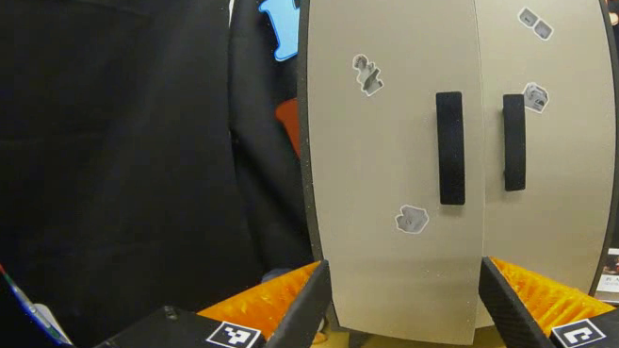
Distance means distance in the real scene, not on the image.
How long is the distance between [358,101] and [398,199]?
137mm

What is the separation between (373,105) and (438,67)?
0.291 feet

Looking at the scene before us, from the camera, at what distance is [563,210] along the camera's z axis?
30.3 cm

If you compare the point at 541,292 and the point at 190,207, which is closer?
the point at 541,292

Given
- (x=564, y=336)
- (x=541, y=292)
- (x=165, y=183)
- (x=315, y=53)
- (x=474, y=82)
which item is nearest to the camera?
(x=564, y=336)

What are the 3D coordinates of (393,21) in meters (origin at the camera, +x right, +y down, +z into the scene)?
(0.085, -0.196, 0.296)

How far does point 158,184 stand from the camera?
0.76 m

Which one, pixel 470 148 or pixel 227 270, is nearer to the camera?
pixel 470 148

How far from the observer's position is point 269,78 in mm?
1035

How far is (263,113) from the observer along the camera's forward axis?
3.428 feet

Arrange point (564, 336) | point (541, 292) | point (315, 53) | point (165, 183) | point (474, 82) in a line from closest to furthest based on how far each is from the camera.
1. point (564, 336)
2. point (541, 292)
3. point (474, 82)
4. point (315, 53)
5. point (165, 183)

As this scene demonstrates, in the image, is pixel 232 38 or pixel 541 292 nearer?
pixel 541 292

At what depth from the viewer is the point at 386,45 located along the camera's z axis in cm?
30.8

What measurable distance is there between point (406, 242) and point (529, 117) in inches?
9.12

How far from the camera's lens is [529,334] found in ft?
0.23

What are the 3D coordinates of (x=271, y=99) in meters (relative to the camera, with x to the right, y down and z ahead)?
(-0.142, -0.286, 1.044)

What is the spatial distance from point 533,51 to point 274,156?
89.4 centimetres

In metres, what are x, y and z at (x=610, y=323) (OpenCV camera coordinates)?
(0.083, 0.061, 0.048)

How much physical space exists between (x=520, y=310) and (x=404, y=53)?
30.3cm

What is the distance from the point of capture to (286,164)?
3.492 ft

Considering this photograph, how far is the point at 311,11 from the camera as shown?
0.36 m

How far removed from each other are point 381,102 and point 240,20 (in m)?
0.92

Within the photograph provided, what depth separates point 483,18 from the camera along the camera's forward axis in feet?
0.89
